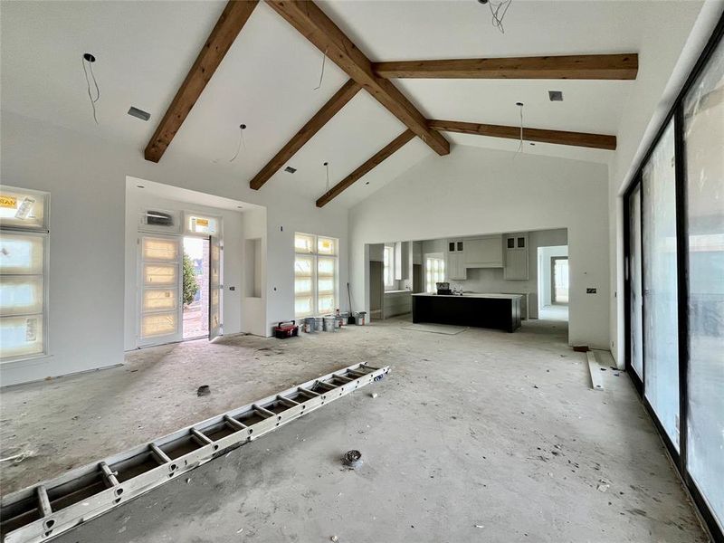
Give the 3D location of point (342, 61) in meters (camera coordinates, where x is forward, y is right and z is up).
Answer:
(4.10, -0.26, 2.85)

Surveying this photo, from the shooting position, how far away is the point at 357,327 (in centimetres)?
823

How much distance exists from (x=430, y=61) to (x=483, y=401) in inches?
167

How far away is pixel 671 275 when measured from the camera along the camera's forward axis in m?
2.31

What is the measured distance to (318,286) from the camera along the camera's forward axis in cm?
838

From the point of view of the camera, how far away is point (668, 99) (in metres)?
2.05

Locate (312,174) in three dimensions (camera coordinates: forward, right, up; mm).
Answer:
(7043, -1152, 2273)

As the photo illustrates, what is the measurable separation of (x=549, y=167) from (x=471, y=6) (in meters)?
4.12

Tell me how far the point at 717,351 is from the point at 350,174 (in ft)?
23.1

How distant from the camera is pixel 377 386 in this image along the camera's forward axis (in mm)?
3684

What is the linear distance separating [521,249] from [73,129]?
10.6 m

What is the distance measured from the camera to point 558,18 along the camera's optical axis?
2.71 meters

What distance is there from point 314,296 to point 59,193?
5301mm

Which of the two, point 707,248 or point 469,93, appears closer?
point 707,248

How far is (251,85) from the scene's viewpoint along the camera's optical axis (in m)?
4.32

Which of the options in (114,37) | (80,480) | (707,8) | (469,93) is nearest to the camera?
(707,8)

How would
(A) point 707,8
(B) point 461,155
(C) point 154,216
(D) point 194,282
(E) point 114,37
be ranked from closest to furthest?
(A) point 707,8 < (E) point 114,37 < (C) point 154,216 < (B) point 461,155 < (D) point 194,282

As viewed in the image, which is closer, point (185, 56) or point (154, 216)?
point (185, 56)

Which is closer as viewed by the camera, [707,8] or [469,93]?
[707,8]

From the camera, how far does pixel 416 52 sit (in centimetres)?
385

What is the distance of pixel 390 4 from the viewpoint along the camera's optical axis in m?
3.12

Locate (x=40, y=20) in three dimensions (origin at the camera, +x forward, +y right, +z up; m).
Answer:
(2.99, -3.19, 2.49)

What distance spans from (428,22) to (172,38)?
289cm
